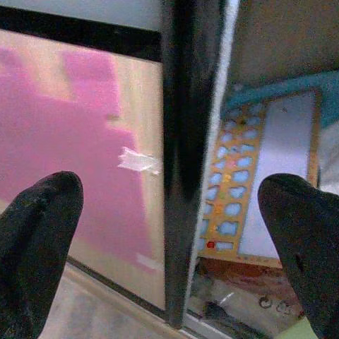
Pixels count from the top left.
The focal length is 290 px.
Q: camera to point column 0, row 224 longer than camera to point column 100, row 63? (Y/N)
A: N
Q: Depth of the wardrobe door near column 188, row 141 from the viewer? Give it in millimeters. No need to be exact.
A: 221 mm
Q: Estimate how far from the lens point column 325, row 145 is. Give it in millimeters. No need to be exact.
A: 516 mm
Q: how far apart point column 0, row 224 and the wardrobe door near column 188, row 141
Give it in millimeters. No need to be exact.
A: 170 mm
